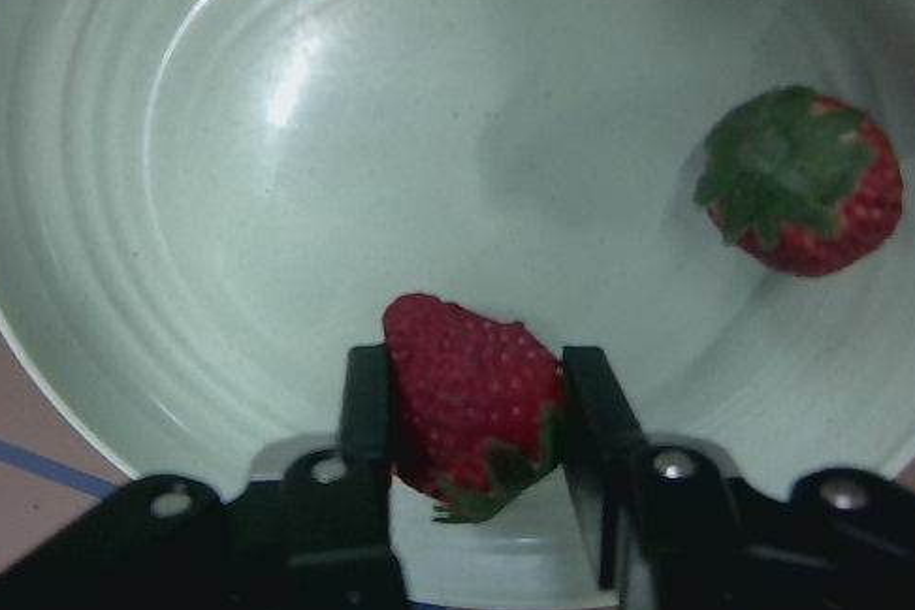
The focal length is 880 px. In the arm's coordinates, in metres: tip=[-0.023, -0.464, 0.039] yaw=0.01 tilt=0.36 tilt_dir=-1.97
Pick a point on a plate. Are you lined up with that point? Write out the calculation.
Plate: pixel (360, 19)
Spot straight below the gripper: (479, 396)
Offset right in the picture ≈ -0.027 m
Offset up in the picture ≈ 0.058 m
Picture right, in the arm's axes = (cos(yaw), sin(yaw)) = (cos(0.01), sin(0.01)) = (1.000, 0.010)
Picture up, in the arm's axes = (-sin(yaw), cos(yaw)) = (-0.010, 1.000)
Move = offset right × picture right + offset up × picture up = -0.027 × (1.000, 0.010) + 0.058 × (-0.010, 1.000) = (-0.028, 0.058) m
Goal = tip + move = (-0.023, -0.464) + (-0.028, 0.058) = (-0.051, -0.406) m
Length of the move = √((-0.028)² + 0.058²) = 0.064 m
Lined up (within 0.02 m)? 0.064 ≥ 0.02, so no
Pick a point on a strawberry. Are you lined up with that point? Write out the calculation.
Strawberry: pixel (479, 383)
Spot straight below the gripper: (479, 396)
Offset right in the picture ≈ 0.001 m
Offset up in the picture ≈ 0.017 m
Picture right, in the arm's axes = (cos(yaw), sin(yaw)) = (cos(0.01), sin(0.01)) = (1.000, 0.010)
Picture up, in the arm's axes = (-sin(yaw), cos(yaw)) = (-0.010, 1.000)
Move = offset right × picture right + offset up × picture up = 0.001 × (1.000, 0.010) + 0.017 × (-0.010, 1.000) = (0.001, 0.017) m
Goal = tip + move = (-0.023, -0.464) + (0.001, 0.017) = (-0.022, -0.447) m
Length of the move = √(0.001² + 0.017²) = 0.017 m
Lined up (within 0.02 m)? 0.017 < 0.02, so yes
